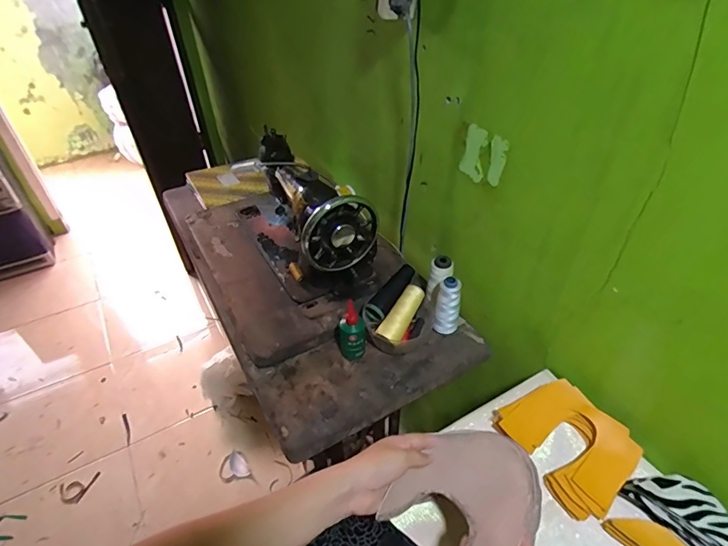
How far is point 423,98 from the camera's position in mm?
736

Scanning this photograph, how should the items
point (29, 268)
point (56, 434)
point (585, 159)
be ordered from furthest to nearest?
point (29, 268) > point (56, 434) > point (585, 159)

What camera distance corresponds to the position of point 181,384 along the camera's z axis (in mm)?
1573

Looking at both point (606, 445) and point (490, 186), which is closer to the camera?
point (606, 445)

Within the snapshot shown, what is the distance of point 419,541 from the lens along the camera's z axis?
1.700 feet

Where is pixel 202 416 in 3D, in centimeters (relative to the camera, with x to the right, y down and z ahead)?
(-53.9, 48.4, 145.2)

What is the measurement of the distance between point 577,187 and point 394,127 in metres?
0.43

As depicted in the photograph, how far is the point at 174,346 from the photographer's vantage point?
1689 mm

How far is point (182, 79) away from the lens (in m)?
1.92

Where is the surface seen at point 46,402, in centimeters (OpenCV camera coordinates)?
(-108.9, 44.6, 150.1)

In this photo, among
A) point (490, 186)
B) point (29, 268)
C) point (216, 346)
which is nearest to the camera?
point (490, 186)

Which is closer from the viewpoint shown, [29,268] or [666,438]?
[666,438]

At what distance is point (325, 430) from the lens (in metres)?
0.64

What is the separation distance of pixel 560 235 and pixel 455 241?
0.23 meters

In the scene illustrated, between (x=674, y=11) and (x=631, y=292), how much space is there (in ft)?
0.98

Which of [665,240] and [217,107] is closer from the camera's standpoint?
[665,240]

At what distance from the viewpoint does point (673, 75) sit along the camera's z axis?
0.42 meters

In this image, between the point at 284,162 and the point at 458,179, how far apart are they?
0.35 meters

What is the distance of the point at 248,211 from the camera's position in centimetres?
103.3

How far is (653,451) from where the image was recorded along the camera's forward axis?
568 mm

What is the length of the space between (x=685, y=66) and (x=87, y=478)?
1.66 metres

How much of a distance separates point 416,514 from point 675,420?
345 mm

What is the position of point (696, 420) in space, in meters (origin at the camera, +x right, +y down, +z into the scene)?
(0.397, 0.176, 0.504)
